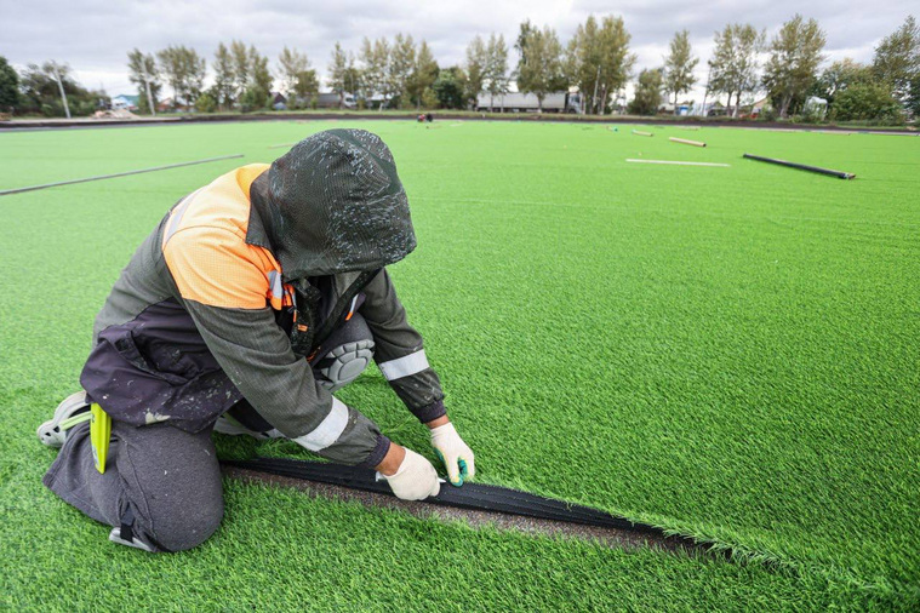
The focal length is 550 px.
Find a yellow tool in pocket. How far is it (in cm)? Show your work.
Location: (100, 435)
Edges: (98, 405), (101, 471)
Apparent size = sqrt((101 - 98)^2 + (471 - 405)^2) = 66 px
Physical size: about 13.2 cm
Distance = focal length * physical size / apparent size = 550 * 13.2 / 66 = 110.0 cm
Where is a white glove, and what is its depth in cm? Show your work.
Location: (453, 454)
Edges: (439, 425), (467, 480)
Apparent size = sqrt((467 - 439)^2 + (480 - 425)^2) = 62 px
Physical size: about 13.5 cm
Distance = focal length * physical size / apparent size = 550 * 13.5 / 62 = 119.8 cm
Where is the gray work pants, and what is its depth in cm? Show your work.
Location: (158, 473)
Edges: (80, 509), (371, 337)
Apparent size = sqrt((371 - 80)^2 + (509 - 337)^2) = 338 px
Physical size: about 66.3 cm
Distance = focal length * physical size / apparent size = 550 * 66.3 / 338 = 107.9 cm
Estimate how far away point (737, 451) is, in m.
1.245
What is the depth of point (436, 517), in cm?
112.7
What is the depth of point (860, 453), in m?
1.215
